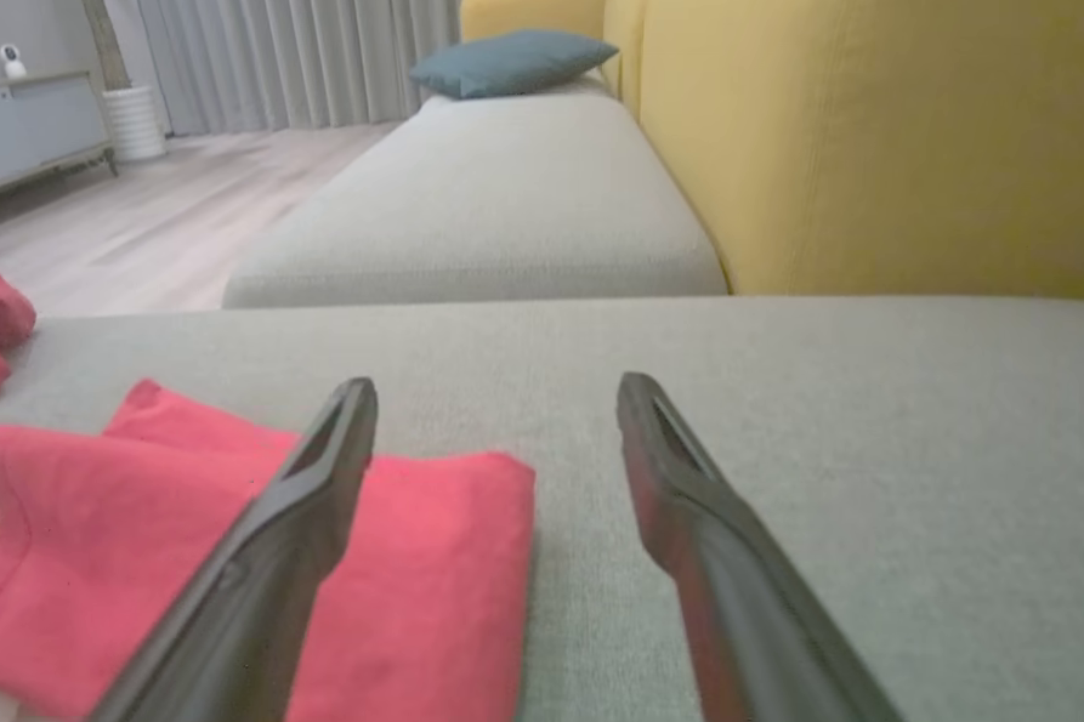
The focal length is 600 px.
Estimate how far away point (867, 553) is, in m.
0.215
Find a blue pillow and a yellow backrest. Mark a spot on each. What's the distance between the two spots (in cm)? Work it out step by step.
Blue pillow: pixel (516, 63), depth: about 160.5 cm
Yellow backrest: pixel (931, 33), depth: about 42.3 cm
Offset in the image plane: about 58.8 cm
Depth offset = 160.5 - 42.3 = 118.2 cm
Straight-line distance = sqrt(offset in the image plane^2 + depth offset^2) = sqrt(58.8^2 + 118.2^2) = 132.0 cm
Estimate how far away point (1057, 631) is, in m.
0.184
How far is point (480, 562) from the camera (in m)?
0.188
